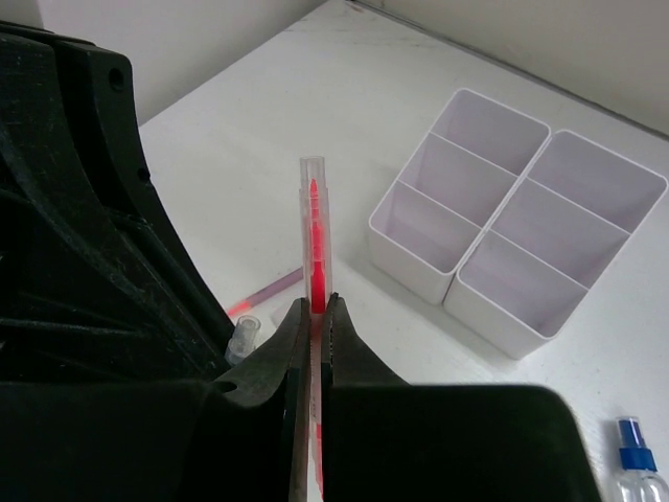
<question>Pixel (59, 218) is how far from the camera?</question>
<answer>106 mm</answer>
<question>Of pixel (116, 320) and pixel (549, 318), which has the smaller depth?</question>
<answer>pixel (116, 320)</answer>
<question>How much distance separates the camera from pixel (326, 123)?</question>
<answer>564 mm</answer>
<question>How much depth separates pixel (48, 176) from pixel (411, 219)?</question>
<answer>315 mm</answer>
<question>Depth estimate for pixel (88, 98), please.</question>
<answer>122 mm</answer>
